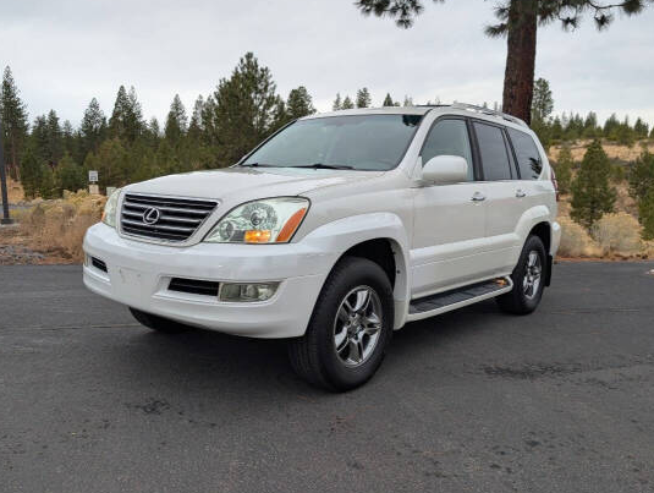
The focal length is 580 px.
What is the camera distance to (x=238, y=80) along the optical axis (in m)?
31.6

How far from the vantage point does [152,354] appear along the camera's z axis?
435 cm

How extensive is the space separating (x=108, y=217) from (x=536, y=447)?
3.20 m

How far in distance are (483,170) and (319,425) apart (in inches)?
116

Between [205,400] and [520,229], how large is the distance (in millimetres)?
3553

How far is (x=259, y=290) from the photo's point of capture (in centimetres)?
323

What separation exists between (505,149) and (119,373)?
160 inches

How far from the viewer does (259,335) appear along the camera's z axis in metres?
3.29

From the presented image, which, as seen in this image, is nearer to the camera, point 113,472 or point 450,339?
point 113,472

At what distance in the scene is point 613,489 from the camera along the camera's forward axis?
2678 millimetres

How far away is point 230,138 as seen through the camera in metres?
31.6

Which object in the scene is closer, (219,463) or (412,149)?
(219,463)

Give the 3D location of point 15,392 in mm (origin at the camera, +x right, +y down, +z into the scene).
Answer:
(-1959, 914, 3542)

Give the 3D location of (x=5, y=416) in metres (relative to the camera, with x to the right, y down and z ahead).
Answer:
(-1.83, 0.96, 3.20)

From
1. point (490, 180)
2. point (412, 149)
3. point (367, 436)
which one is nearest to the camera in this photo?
point (367, 436)

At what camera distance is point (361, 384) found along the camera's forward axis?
12.5 ft

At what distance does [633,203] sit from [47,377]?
57.1 meters

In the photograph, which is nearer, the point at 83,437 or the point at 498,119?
the point at 83,437

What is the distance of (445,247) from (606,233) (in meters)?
13.7

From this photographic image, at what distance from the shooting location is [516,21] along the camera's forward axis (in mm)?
9939

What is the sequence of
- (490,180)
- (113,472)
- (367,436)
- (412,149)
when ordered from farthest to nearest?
(490,180), (412,149), (367,436), (113,472)

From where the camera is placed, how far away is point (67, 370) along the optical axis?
3.96 m

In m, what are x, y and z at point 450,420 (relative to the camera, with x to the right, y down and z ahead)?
(0.72, 1.01, 3.38)
